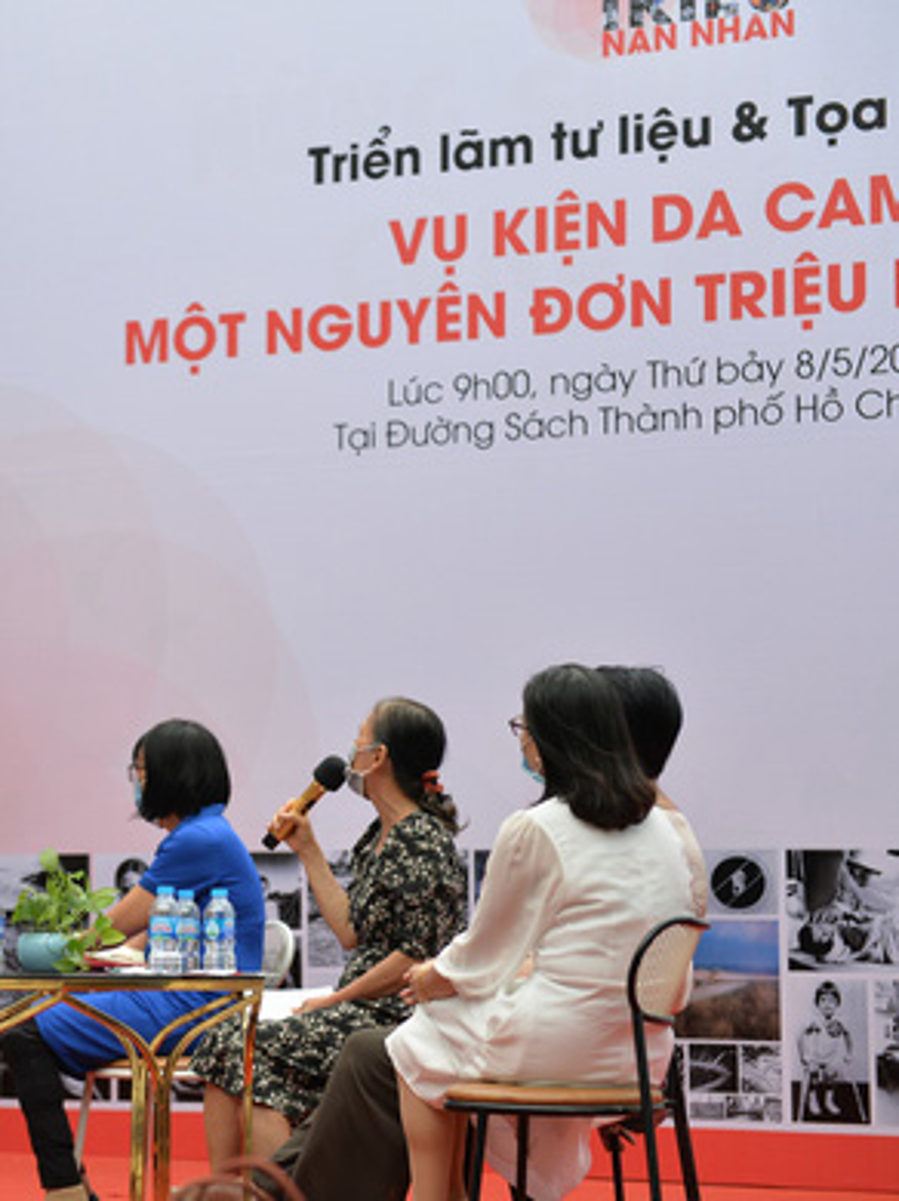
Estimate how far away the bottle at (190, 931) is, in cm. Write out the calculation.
Endpoints: (188, 889), (191, 971)
True size ≈ 17.0 cm
Size in the image = √((191 - 188)² + (971 - 889)²) = 82 px
Focal length ≈ 3500 px
Depth = focal length · true size / size in the image = 3500 · 17.0 / 82 = 725.6 cm
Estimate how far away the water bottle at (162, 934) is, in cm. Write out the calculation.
Endpoints: (164, 885), (164, 973)
True size ≈ 17.7 cm
Size in the image = 973 - 885 = 88 px
Depth = focal length · true size / size in the image = 3500 · 17.7 / 88 = 704.0 cm
